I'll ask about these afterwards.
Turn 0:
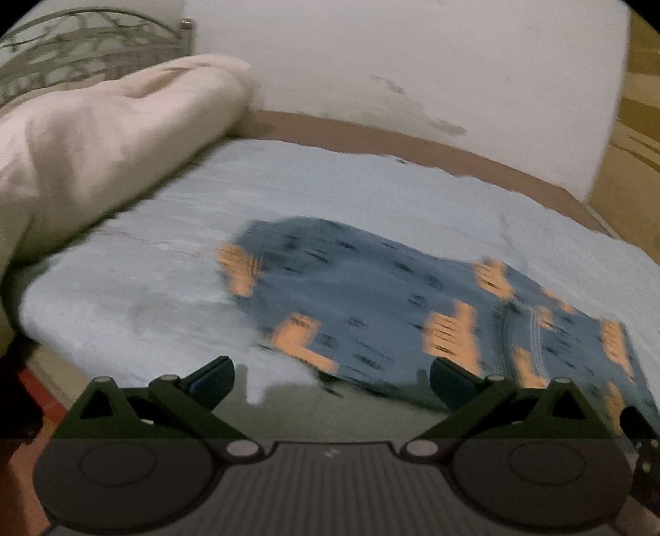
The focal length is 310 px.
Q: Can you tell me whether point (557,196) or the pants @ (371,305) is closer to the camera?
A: the pants @ (371,305)
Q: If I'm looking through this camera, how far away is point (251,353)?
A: ~18.7 cm
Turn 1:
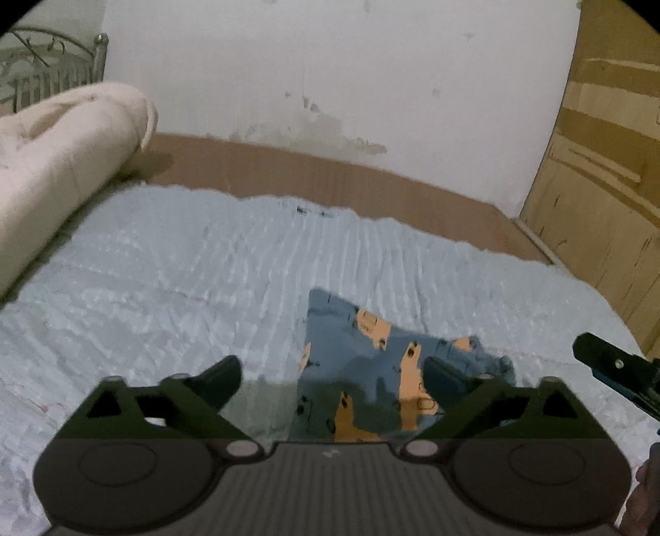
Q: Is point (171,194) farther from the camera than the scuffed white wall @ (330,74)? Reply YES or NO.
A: NO
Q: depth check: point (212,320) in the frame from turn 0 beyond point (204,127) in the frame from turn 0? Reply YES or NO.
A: NO
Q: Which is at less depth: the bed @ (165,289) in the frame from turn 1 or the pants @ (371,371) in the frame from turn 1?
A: the pants
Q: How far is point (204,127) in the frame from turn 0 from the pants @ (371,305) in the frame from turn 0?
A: ~53.0 cm
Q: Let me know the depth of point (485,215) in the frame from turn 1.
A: ~113.1 cm
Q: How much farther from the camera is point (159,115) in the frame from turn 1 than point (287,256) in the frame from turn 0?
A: 93.0 cm
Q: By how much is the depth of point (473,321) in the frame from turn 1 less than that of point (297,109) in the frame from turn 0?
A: 100.1 cm
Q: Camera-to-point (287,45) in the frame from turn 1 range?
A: ~101.0 cm
